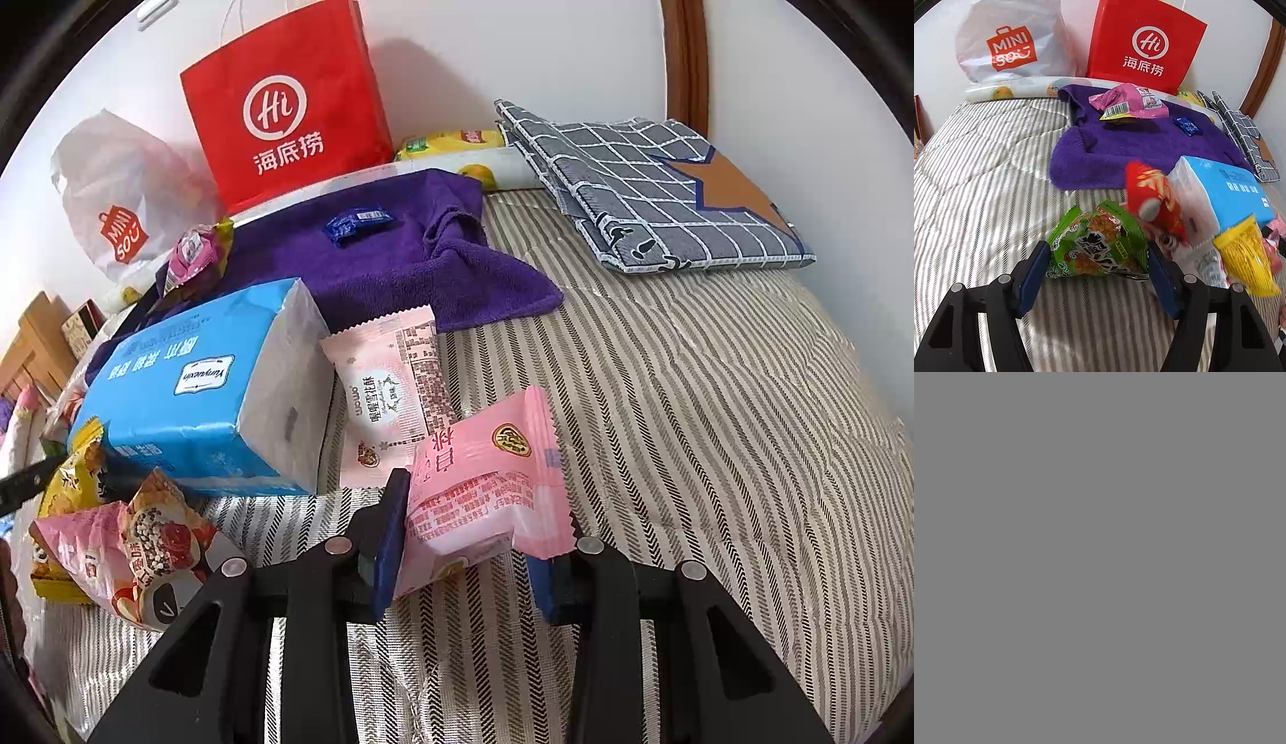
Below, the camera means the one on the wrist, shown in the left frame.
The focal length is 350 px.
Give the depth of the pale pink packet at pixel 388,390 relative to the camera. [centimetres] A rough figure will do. 14 cm, roughly.
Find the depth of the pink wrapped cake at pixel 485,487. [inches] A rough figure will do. Roughly 3 in.
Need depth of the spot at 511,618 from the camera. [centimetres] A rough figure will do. Around 9 cm.
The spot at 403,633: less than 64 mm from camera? no
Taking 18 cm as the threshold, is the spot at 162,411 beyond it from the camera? no
